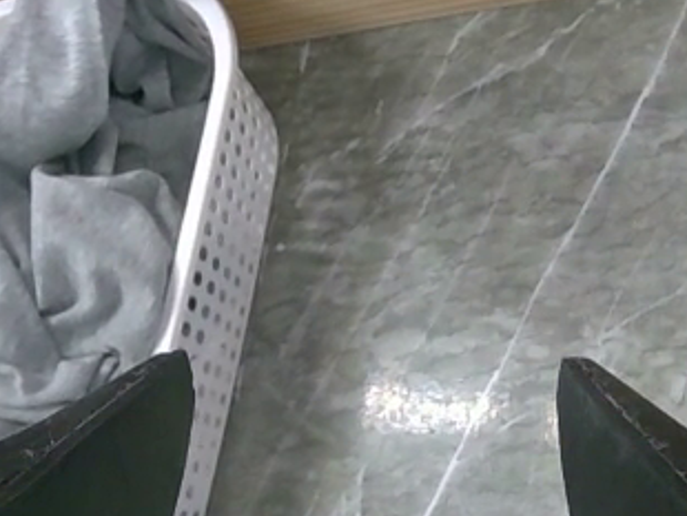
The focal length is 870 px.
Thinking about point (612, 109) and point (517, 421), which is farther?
point (612, 109)

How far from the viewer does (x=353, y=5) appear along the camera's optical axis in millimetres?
464

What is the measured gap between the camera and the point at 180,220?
1.275 feet

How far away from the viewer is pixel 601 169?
39.0 centimetres

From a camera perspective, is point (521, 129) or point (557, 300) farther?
point (521, 129)

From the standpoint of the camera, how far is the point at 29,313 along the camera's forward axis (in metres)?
0.372

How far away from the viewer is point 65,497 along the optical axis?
0.319 feet

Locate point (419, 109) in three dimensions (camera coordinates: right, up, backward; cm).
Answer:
(4.0, 7.6, -44.8)

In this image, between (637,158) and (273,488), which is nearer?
(637,158)

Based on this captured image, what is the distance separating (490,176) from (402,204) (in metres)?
0.047

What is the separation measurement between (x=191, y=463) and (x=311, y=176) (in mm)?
161

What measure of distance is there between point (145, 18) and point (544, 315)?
0.242 m

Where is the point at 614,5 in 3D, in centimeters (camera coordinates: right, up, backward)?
(13.2, 12.2, -41.5)

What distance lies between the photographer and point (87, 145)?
1.399ft

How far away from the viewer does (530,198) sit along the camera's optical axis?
40.2 cm

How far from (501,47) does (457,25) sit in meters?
0.031

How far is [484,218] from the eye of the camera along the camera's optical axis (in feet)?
1.341

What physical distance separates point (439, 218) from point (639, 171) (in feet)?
0.314

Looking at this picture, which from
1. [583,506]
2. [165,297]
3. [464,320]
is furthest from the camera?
[464,320]

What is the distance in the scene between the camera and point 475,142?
1.397ft

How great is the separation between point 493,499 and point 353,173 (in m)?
0.181

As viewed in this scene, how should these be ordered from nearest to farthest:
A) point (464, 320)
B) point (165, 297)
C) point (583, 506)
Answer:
1. point (583, 506)
2. point (165, 297)
3. point (464, 320)

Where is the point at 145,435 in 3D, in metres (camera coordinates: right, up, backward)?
(-0.028, -0.025, -0.125)
